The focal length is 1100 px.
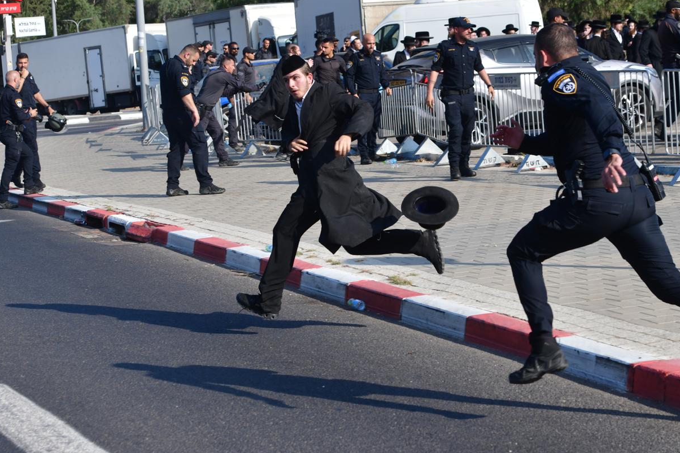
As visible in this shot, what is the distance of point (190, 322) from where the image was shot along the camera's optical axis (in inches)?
288

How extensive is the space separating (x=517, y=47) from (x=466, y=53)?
4559mm

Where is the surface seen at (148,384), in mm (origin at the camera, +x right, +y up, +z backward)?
(-1006, -829, -5793)

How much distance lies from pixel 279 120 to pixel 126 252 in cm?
409

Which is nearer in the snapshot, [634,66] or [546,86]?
[546,86]

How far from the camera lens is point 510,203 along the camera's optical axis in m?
11.5

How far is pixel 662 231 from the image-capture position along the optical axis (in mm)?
9287

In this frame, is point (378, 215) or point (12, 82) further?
point (12, 82)

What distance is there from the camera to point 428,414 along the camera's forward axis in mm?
5113

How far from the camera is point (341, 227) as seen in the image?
262 inches

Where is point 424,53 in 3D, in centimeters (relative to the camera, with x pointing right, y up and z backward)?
(132, 270, -1723)

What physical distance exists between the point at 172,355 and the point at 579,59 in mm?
2940

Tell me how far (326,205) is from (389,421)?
195 centimetres

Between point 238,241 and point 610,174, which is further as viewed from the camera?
point 238,241

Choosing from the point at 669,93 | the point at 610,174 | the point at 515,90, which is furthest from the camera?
the point at 515,90

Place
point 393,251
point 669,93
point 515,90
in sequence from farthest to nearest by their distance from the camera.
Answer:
point 515,90 > point 669,93 > point 393,251

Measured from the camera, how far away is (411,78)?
16.8 metres

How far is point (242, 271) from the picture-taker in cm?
918

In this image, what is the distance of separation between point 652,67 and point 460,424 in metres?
12.6

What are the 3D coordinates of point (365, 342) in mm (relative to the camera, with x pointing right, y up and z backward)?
(151, -692, -6586)

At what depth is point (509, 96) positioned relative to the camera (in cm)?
1584

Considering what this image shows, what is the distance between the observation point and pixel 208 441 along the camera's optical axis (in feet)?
15.8

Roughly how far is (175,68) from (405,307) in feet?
22.5
